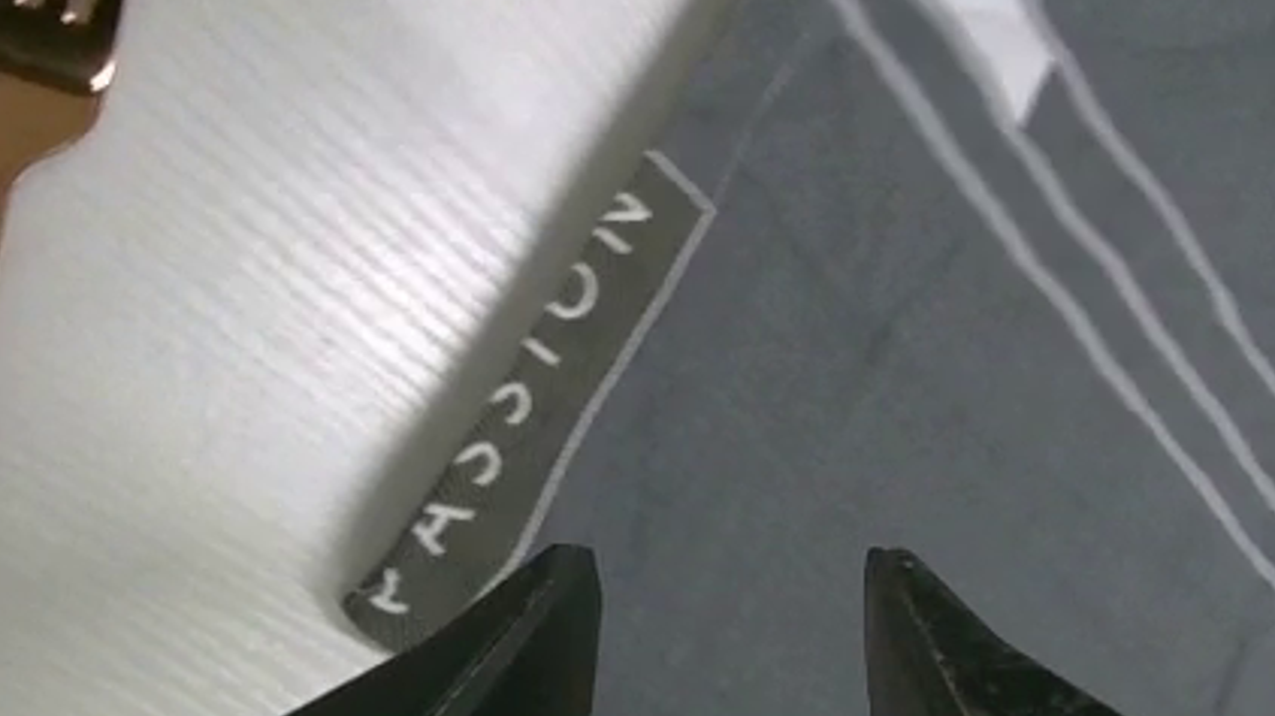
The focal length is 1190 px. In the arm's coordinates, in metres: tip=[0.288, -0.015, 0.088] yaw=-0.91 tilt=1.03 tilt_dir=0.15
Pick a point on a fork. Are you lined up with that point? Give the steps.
Fork: at (13, 52)
Spot straight below the gripper: (474, 520)
Error right in the picture ≈ -0.066 m
Error up in the picture ≈ 0.069 m
Picture right, in the arm's axes = (cos(yaw), sin(yaw)) = (cos(-0.91), sin(-0.91)) = (0.614, -0.790)
Picture up, in the arm's axes = (-sin(yaw), cos(yaw)) = (0.790, 0.614)
Move = error right · picture right + error up · picture up = -0.066 · (0.614, -0.790) + 0.069 · (0.790, 0.614) = (0.014, 0.095) m
Target = tip + move = (0.288, -0.015) + (0.014, 0.095) = (0.302, 0.080) m
Distance to move = √(0.014² + 0.095²) = 0.096 m
Lined up (within 0.02 m)? 0.096 ≥ 0.02, so no
